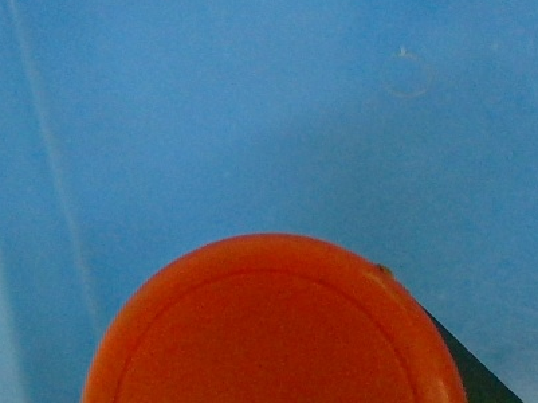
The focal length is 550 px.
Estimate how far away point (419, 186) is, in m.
0.15
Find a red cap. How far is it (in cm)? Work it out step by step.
Pixel: (275, 379)
Opposite edges: (91, 366), (455, 366)
Size in pixels = 455 - 91 = 364 px
Physical size ≈ 4.3 cm
Depth = focal length · physical size / size in pixels = 550 · 4.3 / 364 = 6.5 cm
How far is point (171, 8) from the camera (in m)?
0.18
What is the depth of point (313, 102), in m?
0.17
